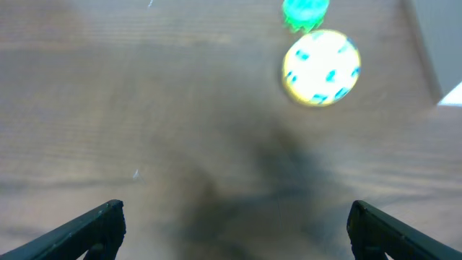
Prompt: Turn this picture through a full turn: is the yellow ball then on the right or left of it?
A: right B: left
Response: A

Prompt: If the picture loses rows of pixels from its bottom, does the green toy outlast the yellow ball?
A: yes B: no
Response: A

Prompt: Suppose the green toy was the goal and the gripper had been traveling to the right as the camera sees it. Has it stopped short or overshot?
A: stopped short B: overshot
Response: A

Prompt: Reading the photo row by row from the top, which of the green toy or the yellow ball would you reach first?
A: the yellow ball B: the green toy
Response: B

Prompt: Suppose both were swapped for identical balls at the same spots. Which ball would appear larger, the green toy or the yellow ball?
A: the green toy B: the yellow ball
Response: B

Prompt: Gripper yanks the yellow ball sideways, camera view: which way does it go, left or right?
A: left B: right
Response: A

